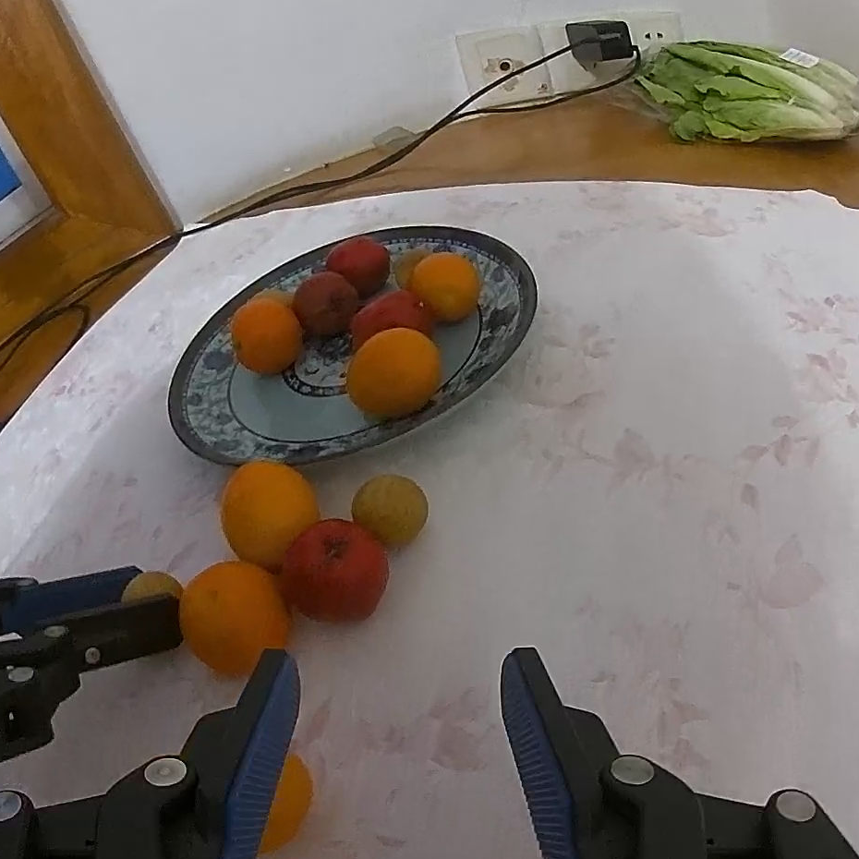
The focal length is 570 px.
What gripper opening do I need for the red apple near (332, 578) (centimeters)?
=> roughly 3 cm
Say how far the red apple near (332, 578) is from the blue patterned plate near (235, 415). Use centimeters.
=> roughly 13 cm
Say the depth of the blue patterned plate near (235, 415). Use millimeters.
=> roughly 249 mm
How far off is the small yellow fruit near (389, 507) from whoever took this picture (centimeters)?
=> roughly 17 cm
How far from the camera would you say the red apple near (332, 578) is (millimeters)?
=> roughly 156 mm
